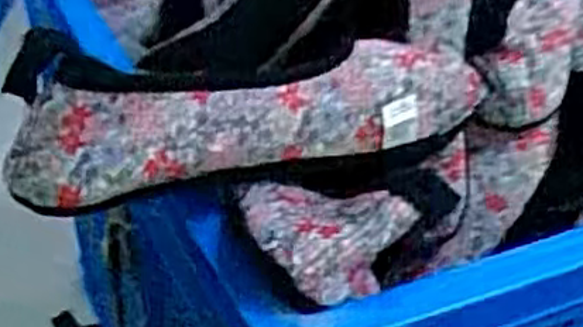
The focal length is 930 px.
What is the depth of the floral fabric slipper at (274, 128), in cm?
46.4
